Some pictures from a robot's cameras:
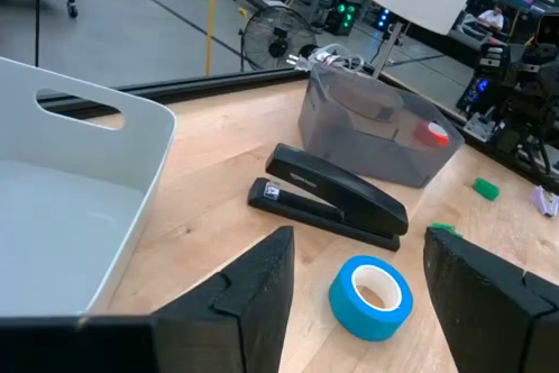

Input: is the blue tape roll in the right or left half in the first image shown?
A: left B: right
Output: B: right
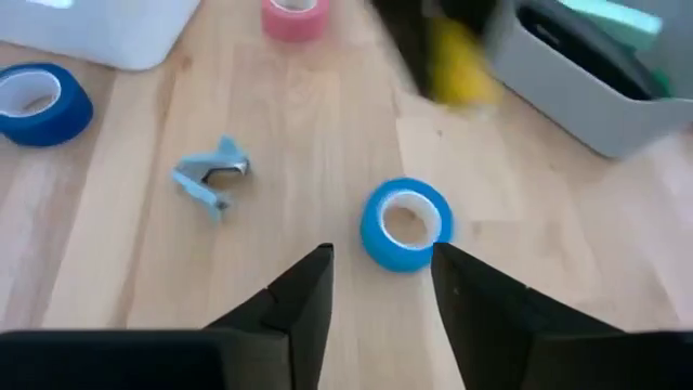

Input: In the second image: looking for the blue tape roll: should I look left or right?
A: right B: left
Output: B: left
